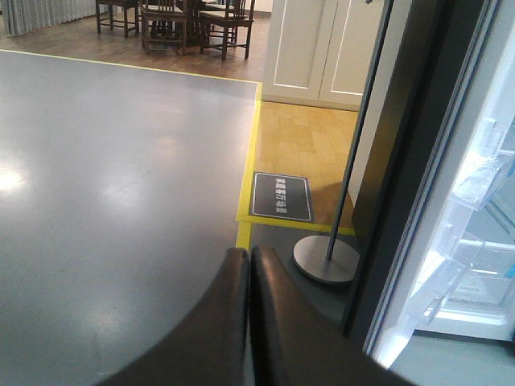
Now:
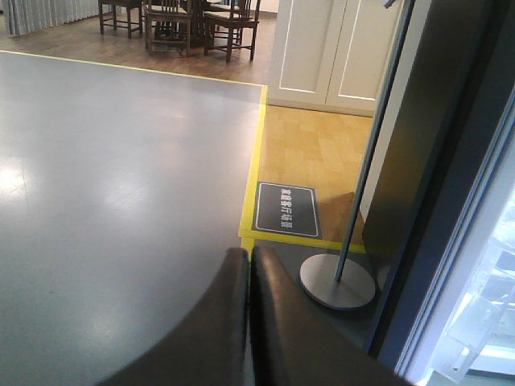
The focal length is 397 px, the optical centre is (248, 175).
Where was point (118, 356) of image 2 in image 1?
[127, 324]
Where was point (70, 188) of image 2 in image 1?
[75, 178]
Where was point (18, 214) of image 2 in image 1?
[27, 201]
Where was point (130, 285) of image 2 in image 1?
[136, 264]
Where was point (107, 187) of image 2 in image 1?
[110, 177]
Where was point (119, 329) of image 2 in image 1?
[127, 301]
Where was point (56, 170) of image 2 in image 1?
[61, 162]
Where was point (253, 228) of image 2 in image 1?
[249, 214]
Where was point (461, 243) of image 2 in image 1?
[425, 199]
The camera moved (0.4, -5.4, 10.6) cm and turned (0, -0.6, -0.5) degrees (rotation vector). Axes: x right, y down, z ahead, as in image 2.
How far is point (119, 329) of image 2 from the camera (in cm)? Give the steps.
Same point in image 1: (127, 301)
Lens distortion: small
Without the rotation = (127, 301) rotated by (0, 0.6, 0.5) degrees = (130, 300)
Parallax in y = 300 - 329 = -29 px
Pixels from centre = 300 - 175 = 125 px
Depth = (focal length × move down - pixels from centre × move ahead) / parallax = (397 × (-5.4) - 125 × 10.6) / (-29) = (-2143.8 - 1325) / (-29) = -3468.8 / (-29) = 119.6 cm
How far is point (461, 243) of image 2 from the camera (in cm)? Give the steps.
Same point in image 1: (425, 199)
Lens distortion: small
Without the rotation = (425, 199) rotated by (0, 0.6, 0.5) degrees = (430, 201)
Parallax in y = 201 - 243 = -42 px
Pixels from centre = 201 - 175 = 26 px
Depth = (focal length × move down - pixels from centre × move ahead) / parallax = (397 × (-5.4) - 26 × 10.6) / (-42) = (-2143.8 - 275.6) / (-42) = -2419.4 / (-42) = 57.6 cm
